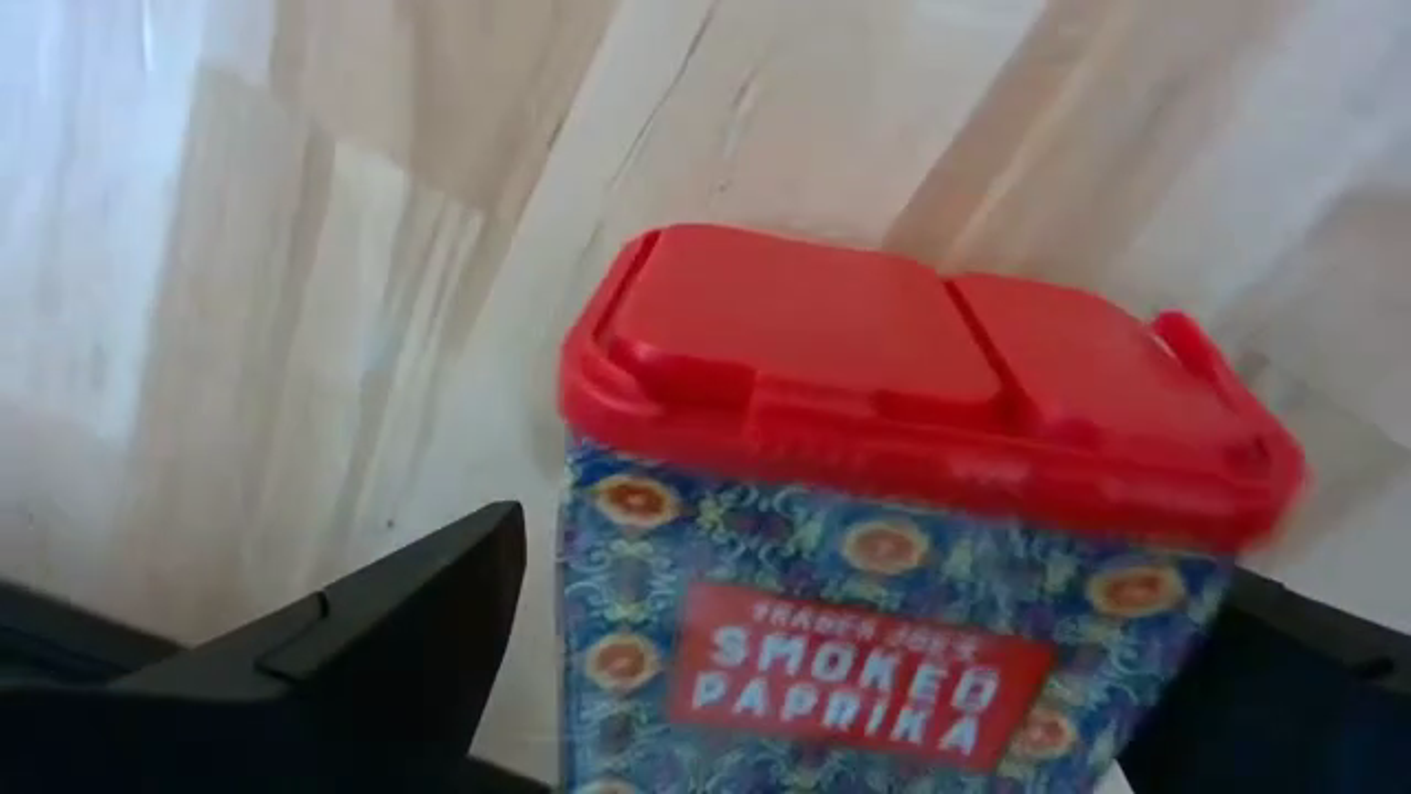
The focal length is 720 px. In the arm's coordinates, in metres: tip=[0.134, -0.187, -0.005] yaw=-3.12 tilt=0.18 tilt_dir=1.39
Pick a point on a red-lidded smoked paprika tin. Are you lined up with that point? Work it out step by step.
Red-lidded smoked paprika tin: pixel (916, 519)
Spot straight below the gripper: (777, 528)
Offset right in the picture ≈ 0.009 m
Offset up in the picture ≈ 0.032 m
Picture right, in the arm's axes = (cos(yaw), sin(yaw)) = (cos(-3.12), sin(-3.12)) = (-1.000, -0.022)
Picture up, in the arm's axes = (-sin(yaw), cos(yaw)) = (0.022, -1.000)
Move = offset right * picture right + offset up * picture up = 0.009 * (-1.000, -0.022) + 0.032 * (0.022, -1.000) = (-0.008, -0.032) m
Target = tip + move = (0.134, -0.187) + (-0.008, -0.032) = (0.126, -0.219) m
Length of the move = sqrt((-0.008)^2 + (-0.032)^2) = 0.033 m
Lined up (within 0.02 m)? 0.033 >= 0.02, so no
